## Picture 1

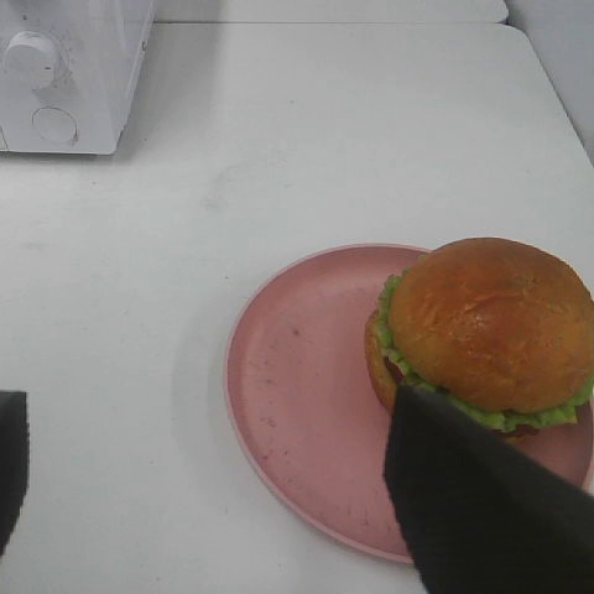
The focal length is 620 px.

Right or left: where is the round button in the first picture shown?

Left

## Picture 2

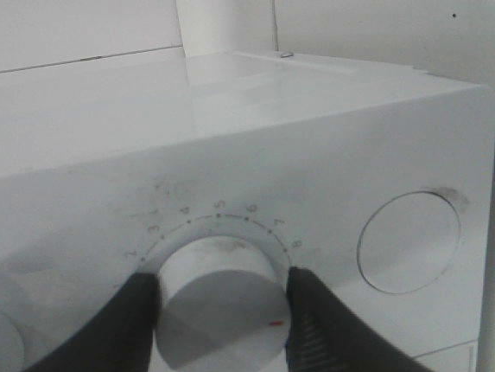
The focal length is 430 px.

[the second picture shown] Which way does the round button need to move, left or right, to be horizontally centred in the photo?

Left

